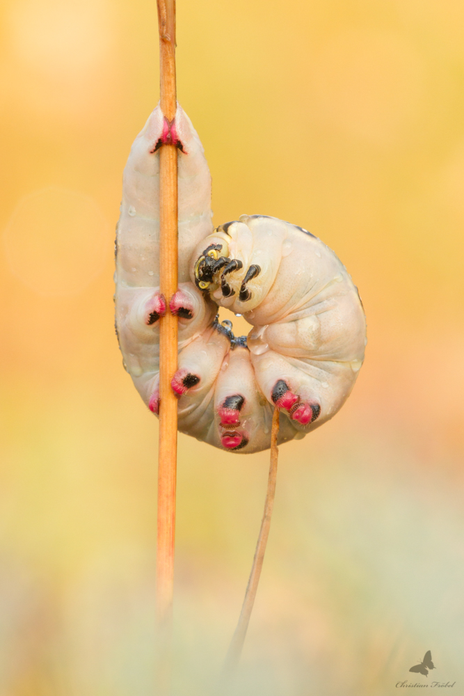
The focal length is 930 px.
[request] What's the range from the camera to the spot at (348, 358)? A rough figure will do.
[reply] 108 mm
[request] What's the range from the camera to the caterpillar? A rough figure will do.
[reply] 103 mm
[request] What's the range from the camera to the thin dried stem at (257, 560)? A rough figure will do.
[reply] 98 mm
